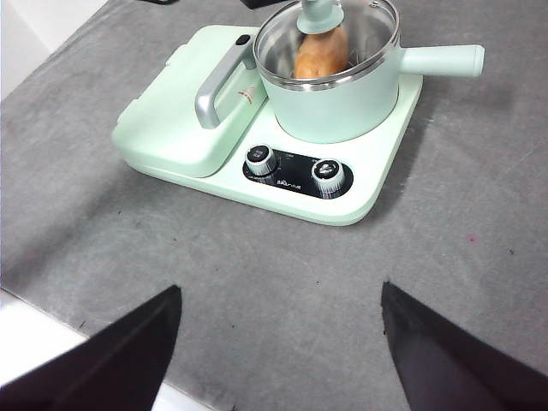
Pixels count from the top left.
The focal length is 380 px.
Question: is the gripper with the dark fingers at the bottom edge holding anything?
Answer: No, there's nothing between its fingers.

Question: From the camera, how far is the point seen at [342, 108]? [cm]
Answer: ~40.3 centimeters

Question: How far into the scene is the orange-brown potato seen at [320, 52], counting from the camera? [cm]
Answer: ~41.2 centimeters

Question: How far away does the dark grey tabletop seen at [257, 256] sit from the point where this was shot? [cm]
Answer: ~45.1 centimeters

Question: Is pixel [245, 251] further back in the scene than pixel [253, 337]?
Answer: yes

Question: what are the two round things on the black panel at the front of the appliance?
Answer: control knobs

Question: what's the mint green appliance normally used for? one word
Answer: cooking

